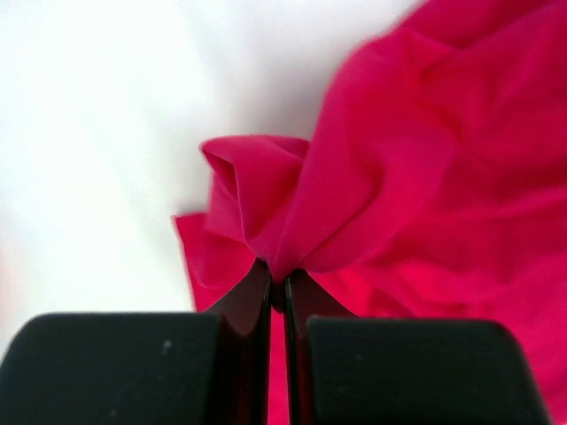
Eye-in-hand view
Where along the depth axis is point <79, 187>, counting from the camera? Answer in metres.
0.255 metres
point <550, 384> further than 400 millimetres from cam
no
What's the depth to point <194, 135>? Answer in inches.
9.3 inches
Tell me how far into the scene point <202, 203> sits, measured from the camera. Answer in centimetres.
24.3 centimetres
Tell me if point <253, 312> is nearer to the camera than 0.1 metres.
yes
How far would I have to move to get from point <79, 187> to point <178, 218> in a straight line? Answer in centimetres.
8.4 centimetres
